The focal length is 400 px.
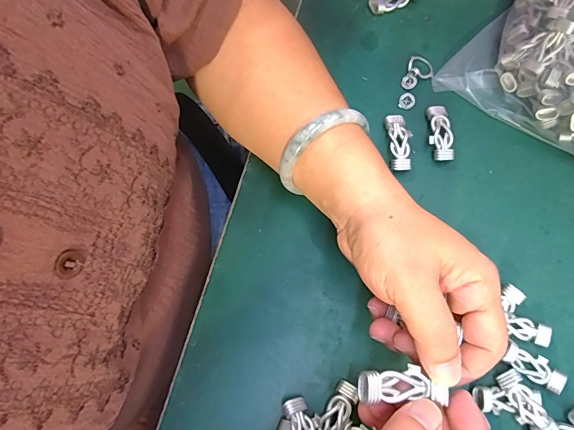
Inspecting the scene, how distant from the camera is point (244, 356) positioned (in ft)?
0.893

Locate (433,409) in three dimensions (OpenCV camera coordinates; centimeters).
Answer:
(7.1, 9.3, 19.0)

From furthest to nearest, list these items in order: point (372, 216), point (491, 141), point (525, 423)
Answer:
point (491, 141)
point (525, 423)
point (372, 216)

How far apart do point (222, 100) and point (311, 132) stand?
0.253 feet

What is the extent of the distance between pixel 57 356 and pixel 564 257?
1.074 ft

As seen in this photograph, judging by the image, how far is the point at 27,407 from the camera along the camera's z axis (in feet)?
0.572

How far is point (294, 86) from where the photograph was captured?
0.249 meters

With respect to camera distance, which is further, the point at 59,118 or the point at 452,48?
the point at 452,48

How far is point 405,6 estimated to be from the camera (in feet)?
1.123

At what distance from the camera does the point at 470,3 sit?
0.345 meters

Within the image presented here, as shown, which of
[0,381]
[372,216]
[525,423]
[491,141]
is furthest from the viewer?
[491,141]

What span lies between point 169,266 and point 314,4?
25.4cm

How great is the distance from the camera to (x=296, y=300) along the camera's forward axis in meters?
0.281

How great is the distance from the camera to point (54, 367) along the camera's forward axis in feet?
0.603

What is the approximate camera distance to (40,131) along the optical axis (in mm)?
169

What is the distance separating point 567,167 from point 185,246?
1.014 ft

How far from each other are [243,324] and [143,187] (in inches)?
4.68

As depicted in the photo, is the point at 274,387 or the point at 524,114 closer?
the point at 274,387

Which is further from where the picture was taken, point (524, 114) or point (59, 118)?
point (524, 114)

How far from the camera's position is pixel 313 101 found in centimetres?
24.8

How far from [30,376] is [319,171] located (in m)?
0.170

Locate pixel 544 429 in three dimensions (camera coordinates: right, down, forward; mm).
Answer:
(165, 137, 250)

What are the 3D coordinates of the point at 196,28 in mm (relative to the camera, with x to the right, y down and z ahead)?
(-57, -119, 255)
